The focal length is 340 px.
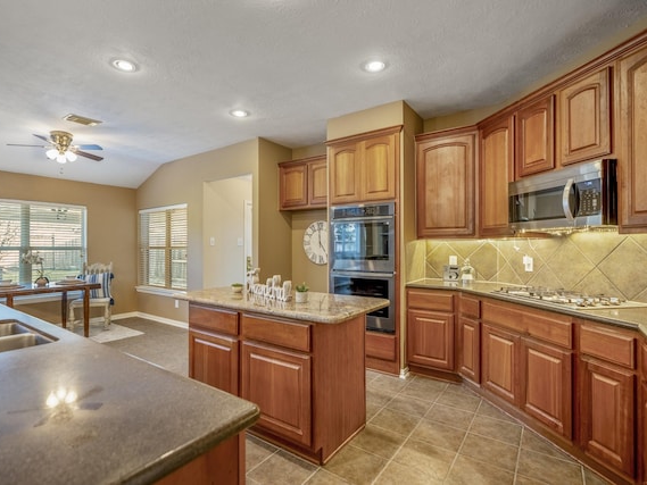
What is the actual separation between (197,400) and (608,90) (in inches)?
109

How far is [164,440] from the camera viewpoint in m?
0.68

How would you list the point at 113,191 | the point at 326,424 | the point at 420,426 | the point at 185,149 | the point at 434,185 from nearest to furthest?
the point at 326,424, the point at 420,426, the point at 434,185, the point at 185,149, the point at 113,191

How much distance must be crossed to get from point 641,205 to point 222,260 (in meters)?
4.82

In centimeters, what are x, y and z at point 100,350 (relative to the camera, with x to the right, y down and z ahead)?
(-82, 40, 121)

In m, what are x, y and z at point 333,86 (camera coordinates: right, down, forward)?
(0.09, -1.41, 3.07)

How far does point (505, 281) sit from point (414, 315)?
0.96 m

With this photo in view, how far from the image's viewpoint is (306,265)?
4.75m

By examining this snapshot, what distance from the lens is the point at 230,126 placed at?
13.2 feet

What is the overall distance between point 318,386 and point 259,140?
11.2 feet

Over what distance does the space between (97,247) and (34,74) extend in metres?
3.75

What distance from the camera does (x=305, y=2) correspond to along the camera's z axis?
200 cm

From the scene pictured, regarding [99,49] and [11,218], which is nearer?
[99,49]

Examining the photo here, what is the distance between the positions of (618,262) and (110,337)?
5727 mm

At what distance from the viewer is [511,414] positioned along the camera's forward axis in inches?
103

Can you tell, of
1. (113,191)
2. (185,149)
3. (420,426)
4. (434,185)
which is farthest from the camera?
(113,191)

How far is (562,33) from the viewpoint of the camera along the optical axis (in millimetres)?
2376

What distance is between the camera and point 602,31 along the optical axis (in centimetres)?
238

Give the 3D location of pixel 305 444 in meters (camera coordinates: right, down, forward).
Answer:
(-0.11, 1.20, 2.01)

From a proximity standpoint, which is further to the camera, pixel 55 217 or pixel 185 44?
pixel 55 217

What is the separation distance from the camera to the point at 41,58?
2451mm

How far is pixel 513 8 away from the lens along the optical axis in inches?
82.7

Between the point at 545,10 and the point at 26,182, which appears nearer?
the point at 545,10
